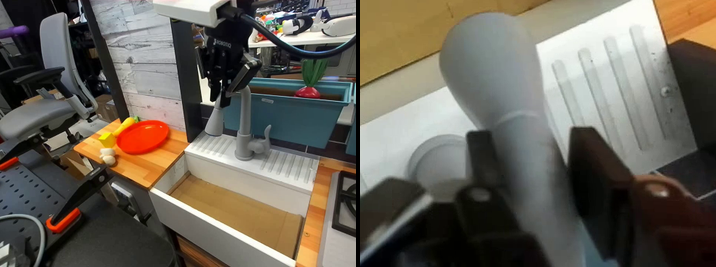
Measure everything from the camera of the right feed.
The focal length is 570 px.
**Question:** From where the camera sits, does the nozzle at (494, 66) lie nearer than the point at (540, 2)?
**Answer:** yep

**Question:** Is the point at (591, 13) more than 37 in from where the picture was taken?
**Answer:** nope

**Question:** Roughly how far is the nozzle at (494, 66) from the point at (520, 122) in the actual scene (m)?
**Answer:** approx. 0.025 m

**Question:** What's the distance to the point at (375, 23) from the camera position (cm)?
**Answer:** approx. 42.2 cm

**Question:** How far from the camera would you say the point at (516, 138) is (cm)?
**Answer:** approx. 16.6 cm

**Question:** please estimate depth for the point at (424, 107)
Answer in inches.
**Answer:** approx. 14.0 in

